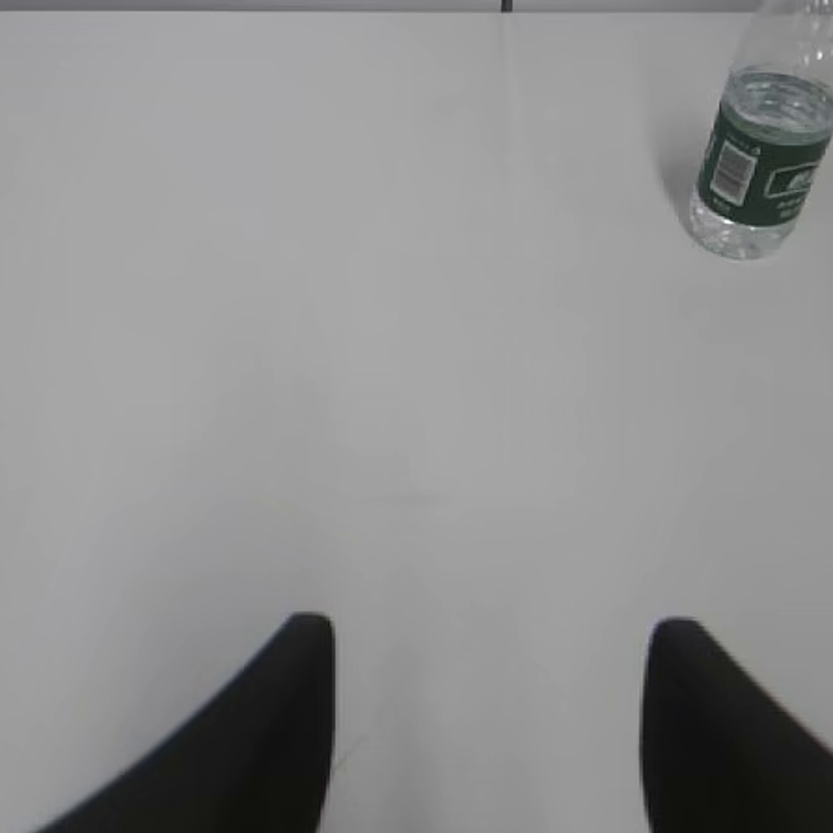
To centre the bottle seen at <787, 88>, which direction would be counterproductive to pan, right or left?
left
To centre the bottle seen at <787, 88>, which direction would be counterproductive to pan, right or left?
left
